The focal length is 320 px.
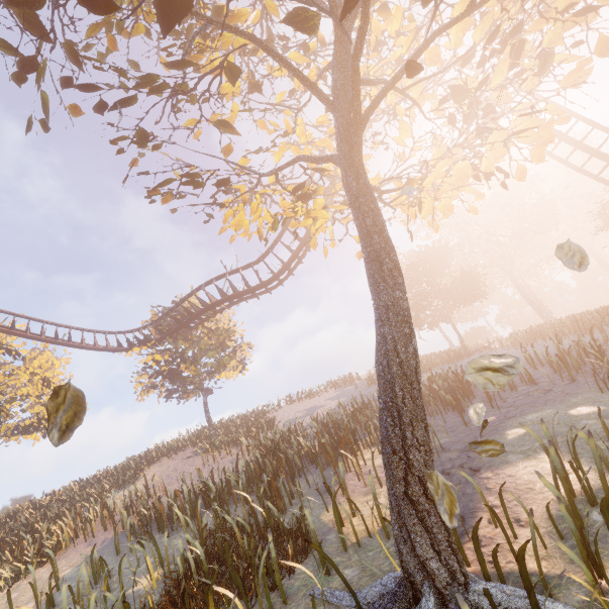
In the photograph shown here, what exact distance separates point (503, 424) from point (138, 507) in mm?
11388

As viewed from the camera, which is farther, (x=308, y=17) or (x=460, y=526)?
(x=460, y=526)

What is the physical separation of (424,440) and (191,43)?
586 cm

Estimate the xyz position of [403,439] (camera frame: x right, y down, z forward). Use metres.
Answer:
(1.04, 1.41, 3.39)

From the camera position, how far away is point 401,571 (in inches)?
132

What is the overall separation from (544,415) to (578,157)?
211 ft

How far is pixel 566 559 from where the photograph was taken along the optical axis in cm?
366

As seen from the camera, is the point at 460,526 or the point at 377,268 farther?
the point at 460,526

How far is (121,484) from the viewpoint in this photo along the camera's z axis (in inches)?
797

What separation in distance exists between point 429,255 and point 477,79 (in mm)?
30278

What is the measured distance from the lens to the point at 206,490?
1074 cm

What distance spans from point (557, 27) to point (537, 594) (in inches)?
307

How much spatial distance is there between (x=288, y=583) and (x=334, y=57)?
7967mm

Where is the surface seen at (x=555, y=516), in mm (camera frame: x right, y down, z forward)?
(3412, 2867, 4402)

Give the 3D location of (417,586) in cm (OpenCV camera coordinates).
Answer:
(112, 278, 325)

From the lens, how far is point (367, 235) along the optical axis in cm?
411

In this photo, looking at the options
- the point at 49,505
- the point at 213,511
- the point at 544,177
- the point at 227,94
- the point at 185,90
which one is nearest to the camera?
the point at 185,90

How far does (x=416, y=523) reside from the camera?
3.26m

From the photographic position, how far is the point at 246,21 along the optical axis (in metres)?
3.46

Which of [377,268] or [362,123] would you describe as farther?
[362,123]

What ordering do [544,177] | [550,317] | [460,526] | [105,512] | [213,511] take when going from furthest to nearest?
1. [544,177]
2. [550,317]
3. [105,512]
4. [213,511]
5. [460,526]

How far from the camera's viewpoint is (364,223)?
415 cm

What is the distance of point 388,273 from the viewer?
3.85 m
